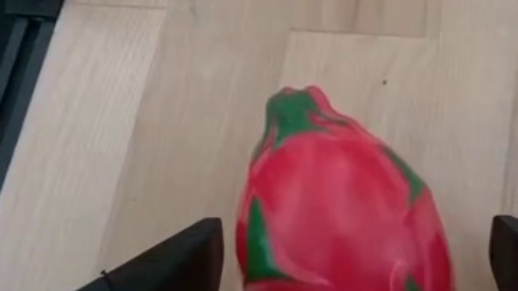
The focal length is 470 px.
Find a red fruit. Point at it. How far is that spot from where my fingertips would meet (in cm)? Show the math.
Where the fingertips would meet: pixel (354, 236), depth ≈ 10.9 cm
Red fruit: pixel (342, 239), depth ≈ 8.6 cm
Forward = object depth − fingertip depth = 8.6 − 10.9 = -2.3 cm
Right of the fingertips ≈ -0.4 cm
Down from the fingertips ≈ -0.3 cm
Total distance = √(forward² + right² + down²) = √((-2.3)² + (-0.4)² + (-0.3)²) = 2.4 cm
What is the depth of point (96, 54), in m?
0.166
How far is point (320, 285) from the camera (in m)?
0.085
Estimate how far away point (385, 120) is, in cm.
13.8
